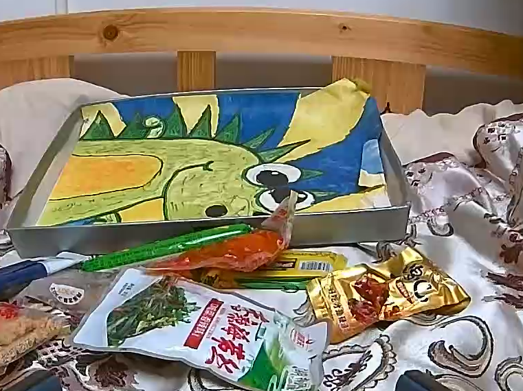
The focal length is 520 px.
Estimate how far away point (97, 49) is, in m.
0.60
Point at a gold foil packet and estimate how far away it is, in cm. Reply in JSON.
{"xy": [400, 287], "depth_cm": 34.7}
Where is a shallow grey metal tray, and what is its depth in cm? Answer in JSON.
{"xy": [365, 226], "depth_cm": 41.3}
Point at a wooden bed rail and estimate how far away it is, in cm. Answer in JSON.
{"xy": [385, 52], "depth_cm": 57.2}
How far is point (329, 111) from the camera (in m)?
0.59
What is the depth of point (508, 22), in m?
0.59
